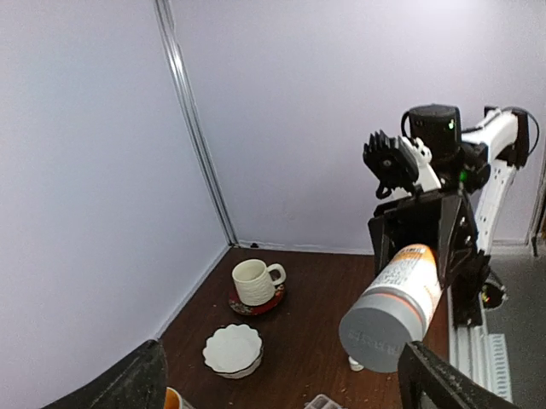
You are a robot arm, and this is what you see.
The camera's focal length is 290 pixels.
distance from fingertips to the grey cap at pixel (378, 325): 8.2 cm.
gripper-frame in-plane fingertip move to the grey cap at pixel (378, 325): Right: 5.5 cm, then down: 3.5 cm.
